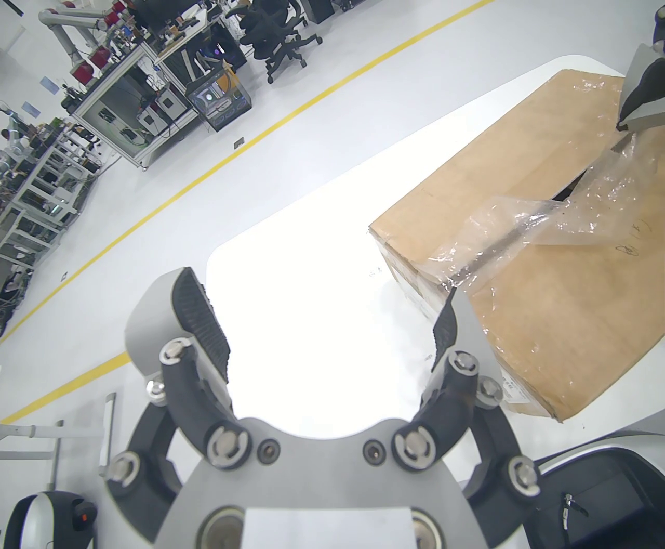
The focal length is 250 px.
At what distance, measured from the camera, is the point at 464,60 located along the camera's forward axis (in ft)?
4.909

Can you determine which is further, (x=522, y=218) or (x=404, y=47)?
(x=404, y=47)

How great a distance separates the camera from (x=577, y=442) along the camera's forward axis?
25.0 centimetres

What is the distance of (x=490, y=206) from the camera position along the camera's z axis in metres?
0.234

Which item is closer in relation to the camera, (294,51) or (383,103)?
(383,103)

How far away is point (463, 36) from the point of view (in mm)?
1606

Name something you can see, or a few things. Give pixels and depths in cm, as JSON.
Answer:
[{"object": "tape", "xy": [571, 219], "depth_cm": 20.2}, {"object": "box", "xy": [519, 156], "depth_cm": 24.5}]

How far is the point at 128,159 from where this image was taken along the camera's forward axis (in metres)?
2.865

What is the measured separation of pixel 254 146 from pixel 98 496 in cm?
259.8

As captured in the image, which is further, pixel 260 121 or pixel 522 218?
pixel 260 121

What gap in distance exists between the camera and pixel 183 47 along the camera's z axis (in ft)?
7.277

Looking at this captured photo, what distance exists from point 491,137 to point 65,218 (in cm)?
541.9

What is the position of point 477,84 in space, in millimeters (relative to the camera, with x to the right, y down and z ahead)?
(903, -1131, 1370)

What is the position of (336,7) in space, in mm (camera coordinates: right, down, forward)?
(157, -3247, 2759)

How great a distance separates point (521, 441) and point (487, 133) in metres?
0.364

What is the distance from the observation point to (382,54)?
6.235 ft

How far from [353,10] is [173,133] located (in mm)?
2466

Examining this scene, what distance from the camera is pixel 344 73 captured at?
2007 millimetres
